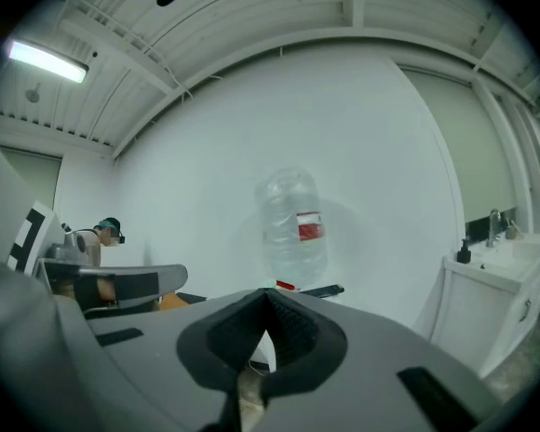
<question>What distance is there between the spot at pixel [225, 263] and the bottle at [292, 227]? No need to be exact.</question>
<answer>621 mm</answer>
<question>I'm trying to figure out if the spot at pixel [363, 226] or the bottle at [292, 227] is closer to the camera. Which?</question>
<answer>the bottle at [292, 227]</answer>
<question>How much is the distance from the spot at pixel [183, 216] to the spot at pixel [344, 245]? No need to be exact.</question>
<answer>1171 mm</answer>
<question>From the camera's point of view, which is nearer: the spot at pixel [225, 263] or the spot at pixel [344, 245]?</question>
<answer>the spot at pixel [344, 245]</answer>
